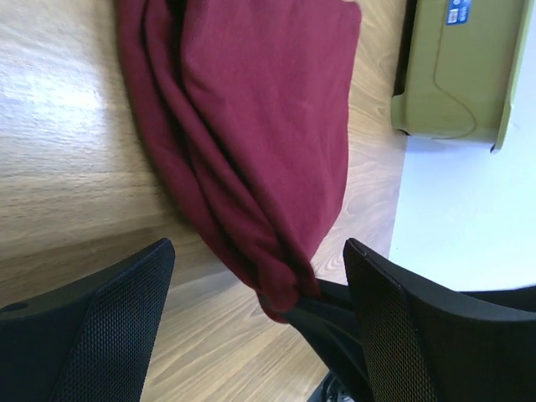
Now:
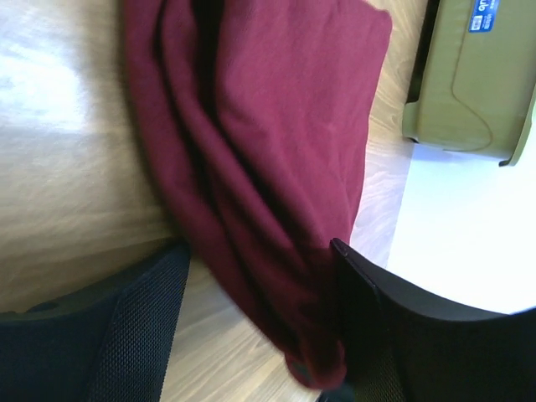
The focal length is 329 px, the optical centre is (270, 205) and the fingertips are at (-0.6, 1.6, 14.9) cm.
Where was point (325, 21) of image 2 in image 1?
[289, 10]
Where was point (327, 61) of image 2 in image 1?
[296, 46]
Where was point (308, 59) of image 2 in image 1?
[276, 43]
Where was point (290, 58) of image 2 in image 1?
[258, 42]
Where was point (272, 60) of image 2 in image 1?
[240, 44]
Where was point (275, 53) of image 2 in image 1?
[242, 38]
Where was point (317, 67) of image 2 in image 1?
[286, 51]
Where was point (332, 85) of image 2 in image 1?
[304, 67]
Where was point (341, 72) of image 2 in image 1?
[312, 56]
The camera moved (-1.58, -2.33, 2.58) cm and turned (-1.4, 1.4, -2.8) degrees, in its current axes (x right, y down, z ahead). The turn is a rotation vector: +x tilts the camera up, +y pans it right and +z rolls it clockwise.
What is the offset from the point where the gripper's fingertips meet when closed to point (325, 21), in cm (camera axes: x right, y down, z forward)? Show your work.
In image 1: (289, 10)
Lens distortion: small
Without the rotation = (289, 10) rotated by (1.4, -1.4, 2.8) degrees = (291, 0)
Parallax in x = 291 - 325 = -34 px
Pixels from centre = 291 - 270 = 21 px
Depth = (focal length · move right - pixels from centre · move ahead) / parallax = (329 · (-1.58) - 21 · 2.58) / (-34) = (-519.82 - 54.18) / (-34) = -574 / (-34) = 16.9 cm
Right of the camera ≈ 2.9 cm
Down from the camera ≈ -9.6 cm
From the fingertips = (right, down, depth) - fingertips = (2.9, -9.6, 16.9) - (-0.6, 1.6, 14.9) = (3.5, -11.2, 2.0) cm
Between the fingers? no
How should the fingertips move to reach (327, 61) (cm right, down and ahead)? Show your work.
In image 1: (296, 46)
Lens distortion: small
Without the rotation = (296, 46) rotated by (1.4, -1.4, 2.8) degrees = (296, 38)
Parallax in x = 296 - 327 = -31 px
Pixels from centre = 296 - 270 = 26 px
Depth = (focal length · move right - pixels from centre · move ahead) / parallax = (329 · (-1.58) - 26 · 2.58) / (-31) = (-519.82 - 67.08) / (-31) = -586.9 / (-31) = 18.9 cm
Right of the camera = (x - centre x) · depth / focal length = (327 - 270) · 18.9 / 329 = 3.3 cm
Down from the camera = (y - centre y) · depth / focal length = (61 - 205) · 18.9 / 329 = -8.3 cm
From the fingertips = (right, down, depth) - fingertips = (3.3, -8.3, 18.9) - (-0.6, 1.6, 14.9) = (3.9, -9.9, 4.0) cm
Between the fingers? no
